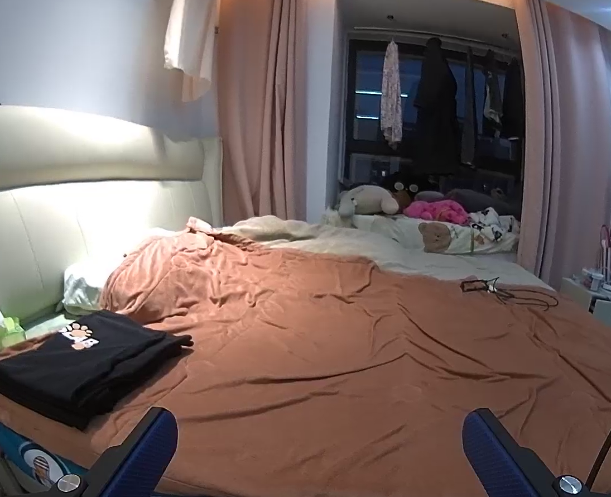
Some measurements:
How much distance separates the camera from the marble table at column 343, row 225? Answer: Not in view.
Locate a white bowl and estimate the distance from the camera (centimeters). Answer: Not in the image.
Point to the padded cream headboard, then give the depth in centimeters. Answer: column 63, row 189, 89 centimetres
